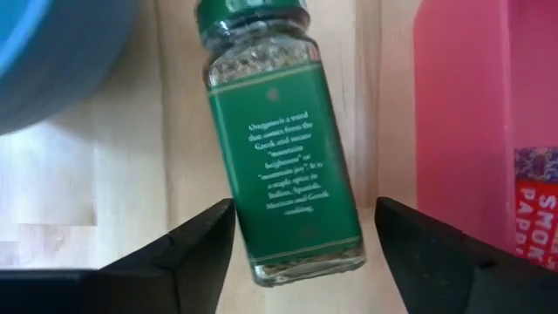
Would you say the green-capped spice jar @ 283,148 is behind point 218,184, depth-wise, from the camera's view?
No
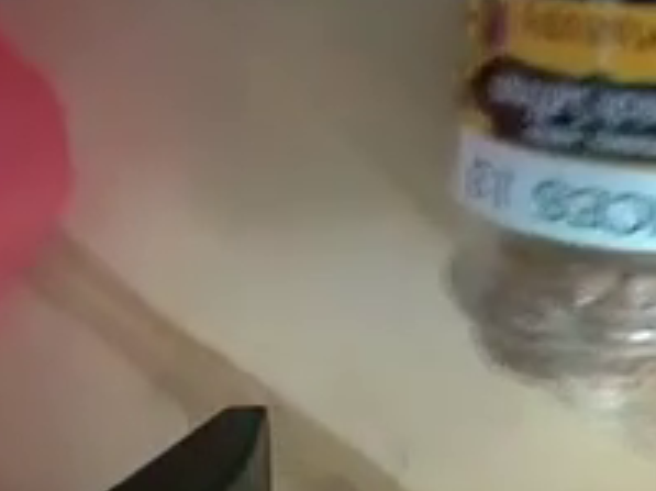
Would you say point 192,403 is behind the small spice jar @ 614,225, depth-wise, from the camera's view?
Yes
